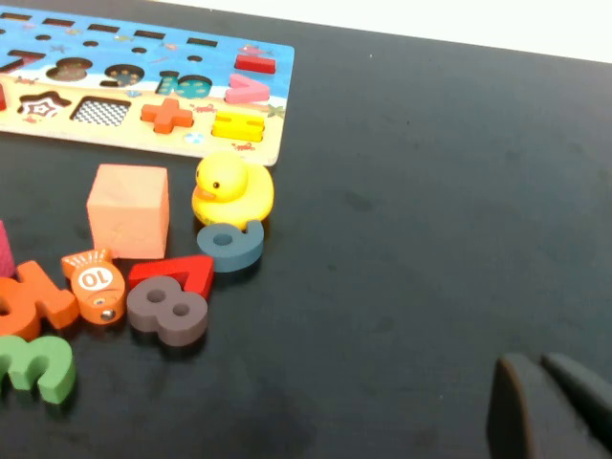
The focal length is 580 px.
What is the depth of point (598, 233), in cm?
31.0
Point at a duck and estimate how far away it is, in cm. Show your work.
Position in the image: (231, 187)
Edges: (196, 184), (274, 196)
Size in the image = sqrt((274 - 196)**2 + (196 - 184)**2) = 79 px
True size ~ 3.7 cm
Depth = focal length * true size / size in the image = 580 * 3.7 / 79 = 27.2 cm
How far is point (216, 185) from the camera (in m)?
0.260
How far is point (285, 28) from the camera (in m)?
0.449
